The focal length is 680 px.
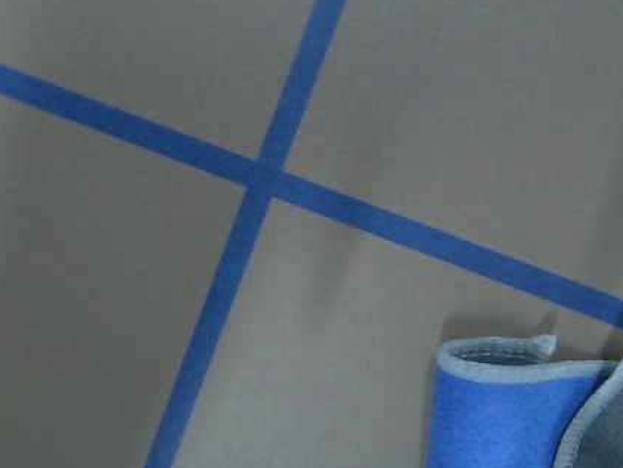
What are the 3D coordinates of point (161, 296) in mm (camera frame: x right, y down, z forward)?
(-56, 23, 257)

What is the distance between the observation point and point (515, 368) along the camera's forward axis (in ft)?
0.757

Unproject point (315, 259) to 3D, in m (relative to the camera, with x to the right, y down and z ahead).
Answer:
(0.001, 0.009, 0.253)

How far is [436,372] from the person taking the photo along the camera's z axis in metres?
0.238

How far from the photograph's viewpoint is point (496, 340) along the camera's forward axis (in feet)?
0.815

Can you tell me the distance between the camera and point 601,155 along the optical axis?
0.243 metres

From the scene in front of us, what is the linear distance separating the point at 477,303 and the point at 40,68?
18.1 cm

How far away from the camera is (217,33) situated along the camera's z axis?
0.817ft

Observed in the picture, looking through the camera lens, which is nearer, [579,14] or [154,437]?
[579,14]

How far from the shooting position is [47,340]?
26.2 centimetres

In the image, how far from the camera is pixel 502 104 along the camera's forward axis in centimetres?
24.4

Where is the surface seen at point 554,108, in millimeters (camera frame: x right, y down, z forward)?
(86, -44, 243)

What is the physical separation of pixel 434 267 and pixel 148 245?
107 mm

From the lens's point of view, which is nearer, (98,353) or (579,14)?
(579,14)

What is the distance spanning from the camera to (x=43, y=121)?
25.5 centimetres

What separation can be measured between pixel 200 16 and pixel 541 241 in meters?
0.147

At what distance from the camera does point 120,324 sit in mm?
259

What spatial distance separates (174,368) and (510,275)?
5.13 inches

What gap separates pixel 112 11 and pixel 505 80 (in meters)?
0.142

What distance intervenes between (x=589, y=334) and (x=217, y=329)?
0.139 meters
